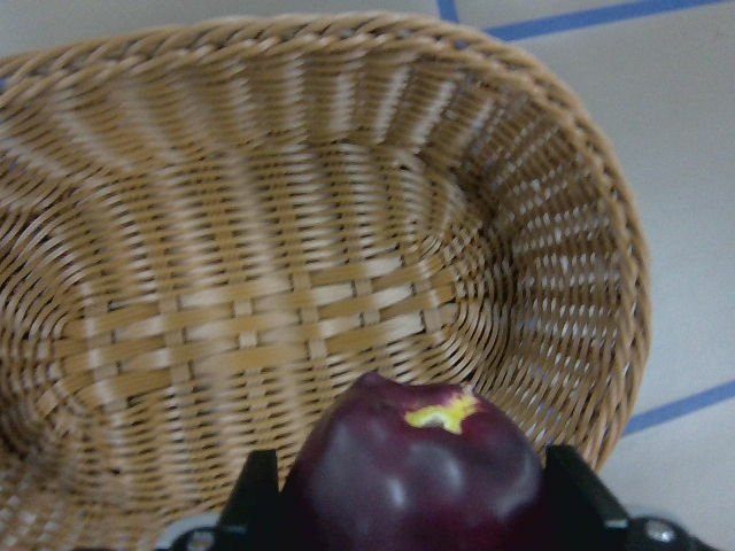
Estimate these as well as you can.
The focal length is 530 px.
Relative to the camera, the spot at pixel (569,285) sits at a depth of 26 centimetres.
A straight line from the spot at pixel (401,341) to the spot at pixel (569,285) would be 9 centimetres long.
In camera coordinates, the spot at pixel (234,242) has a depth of 26 centimetres.
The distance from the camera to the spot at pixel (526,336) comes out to 28 centimetres.
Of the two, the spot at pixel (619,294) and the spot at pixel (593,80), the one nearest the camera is the spot at pixel (619,294).
